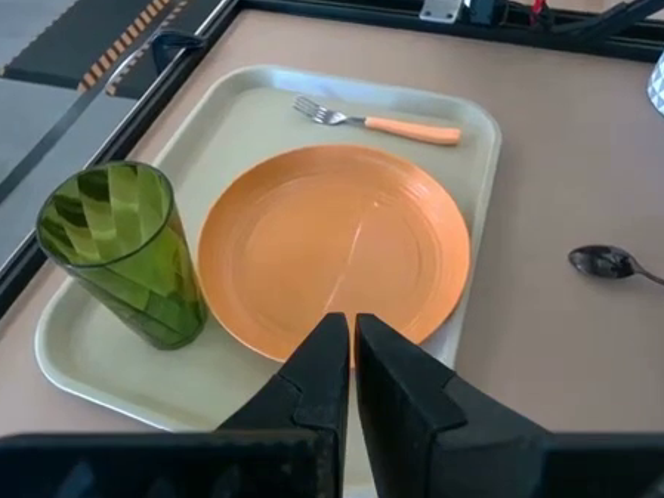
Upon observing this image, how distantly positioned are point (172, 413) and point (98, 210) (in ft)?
0.569

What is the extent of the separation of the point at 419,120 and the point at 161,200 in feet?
1.173

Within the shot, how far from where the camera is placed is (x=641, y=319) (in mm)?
428

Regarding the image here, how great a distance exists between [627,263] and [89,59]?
8.477 feet

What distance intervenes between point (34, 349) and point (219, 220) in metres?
0.199

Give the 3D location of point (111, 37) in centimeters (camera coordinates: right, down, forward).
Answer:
(-115.4, -110.6, 243.3)

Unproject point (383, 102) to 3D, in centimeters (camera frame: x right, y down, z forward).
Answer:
(6.3, -18.1, 59.8)

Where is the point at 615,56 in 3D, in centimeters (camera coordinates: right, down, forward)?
(37.1, -25.2, 64.3)

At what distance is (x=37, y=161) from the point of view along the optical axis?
1930 mm

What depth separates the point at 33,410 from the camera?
392 millimetres

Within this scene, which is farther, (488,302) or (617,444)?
(488,302)

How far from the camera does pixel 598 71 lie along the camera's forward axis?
0.629m

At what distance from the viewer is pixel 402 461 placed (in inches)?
2.77

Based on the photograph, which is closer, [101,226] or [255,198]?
[101,226]

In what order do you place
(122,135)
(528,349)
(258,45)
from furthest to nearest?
(258,45), (122,135), (528,349)

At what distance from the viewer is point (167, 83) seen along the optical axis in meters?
0.633

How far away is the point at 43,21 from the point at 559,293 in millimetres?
3117

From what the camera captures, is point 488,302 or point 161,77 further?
point 161,77

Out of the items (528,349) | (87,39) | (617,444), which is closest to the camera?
(617,444)

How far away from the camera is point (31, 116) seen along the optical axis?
211.6cm

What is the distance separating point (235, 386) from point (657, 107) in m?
0.574

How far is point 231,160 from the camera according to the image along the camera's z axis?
0.552 metres

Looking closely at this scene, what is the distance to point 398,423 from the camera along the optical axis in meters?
0.071
